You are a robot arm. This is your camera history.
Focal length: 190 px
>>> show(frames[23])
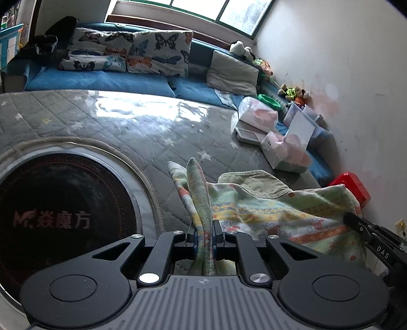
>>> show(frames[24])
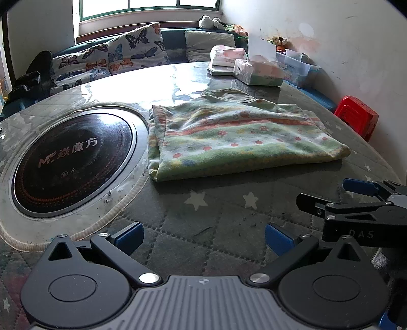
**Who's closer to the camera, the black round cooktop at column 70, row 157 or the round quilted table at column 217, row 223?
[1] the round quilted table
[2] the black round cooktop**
[1]

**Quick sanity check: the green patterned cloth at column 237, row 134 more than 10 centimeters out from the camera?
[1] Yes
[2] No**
[1]

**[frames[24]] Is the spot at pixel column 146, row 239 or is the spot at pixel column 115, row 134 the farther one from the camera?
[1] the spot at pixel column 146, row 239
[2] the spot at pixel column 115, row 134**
[2]

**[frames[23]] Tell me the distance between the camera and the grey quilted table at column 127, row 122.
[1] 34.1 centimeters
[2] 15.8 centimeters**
[1]

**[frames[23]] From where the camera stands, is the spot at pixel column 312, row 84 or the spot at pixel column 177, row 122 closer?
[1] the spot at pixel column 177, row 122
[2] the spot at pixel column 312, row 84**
[1]

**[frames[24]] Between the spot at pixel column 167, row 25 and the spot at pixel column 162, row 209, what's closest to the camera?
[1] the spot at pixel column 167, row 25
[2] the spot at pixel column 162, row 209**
[2]

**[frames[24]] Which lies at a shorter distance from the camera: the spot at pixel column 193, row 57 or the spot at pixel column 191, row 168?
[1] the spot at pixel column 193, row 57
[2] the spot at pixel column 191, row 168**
[2]

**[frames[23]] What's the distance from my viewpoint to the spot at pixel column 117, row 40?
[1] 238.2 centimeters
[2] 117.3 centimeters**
[2]

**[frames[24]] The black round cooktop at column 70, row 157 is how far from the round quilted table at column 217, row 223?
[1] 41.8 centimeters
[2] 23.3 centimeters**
[2]

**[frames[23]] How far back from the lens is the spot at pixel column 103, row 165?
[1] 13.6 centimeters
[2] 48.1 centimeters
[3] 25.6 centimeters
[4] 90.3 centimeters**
[3]

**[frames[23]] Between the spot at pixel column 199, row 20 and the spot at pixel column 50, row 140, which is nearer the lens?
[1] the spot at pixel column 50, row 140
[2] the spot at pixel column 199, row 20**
[1]

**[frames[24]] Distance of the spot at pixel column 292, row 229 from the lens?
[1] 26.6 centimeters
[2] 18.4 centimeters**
[2]

